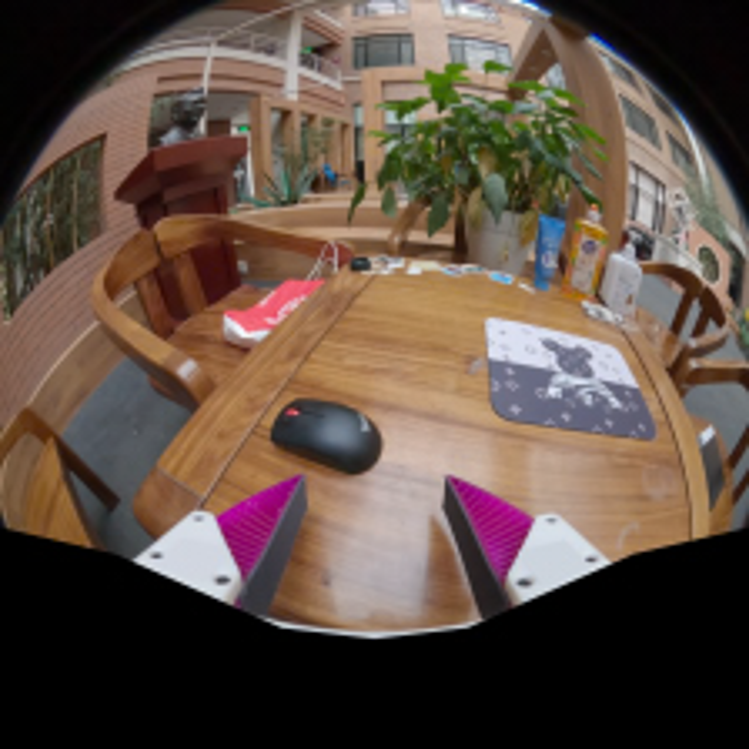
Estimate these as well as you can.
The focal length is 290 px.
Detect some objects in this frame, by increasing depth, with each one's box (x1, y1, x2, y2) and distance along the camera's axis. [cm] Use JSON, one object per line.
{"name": "black computer mouse", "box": [271, 398, 381, 475], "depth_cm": 23.3}
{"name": "mouse pad", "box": [485, 318, 655, 441], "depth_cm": 31.8}
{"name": "wooden chair", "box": [90, 214, 328, 408], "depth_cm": 37.5}
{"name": "yellow bottle", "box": [562, 204, 609, 301], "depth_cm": 44.7}
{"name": "blue tube", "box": [535, 214, 565, 291], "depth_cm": 45.3}
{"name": "red and white bag", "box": [224, 278, 324, 348], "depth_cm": 60.7}
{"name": "dark red wooden podium", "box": [114, 137, 247, 321], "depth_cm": 99.1}

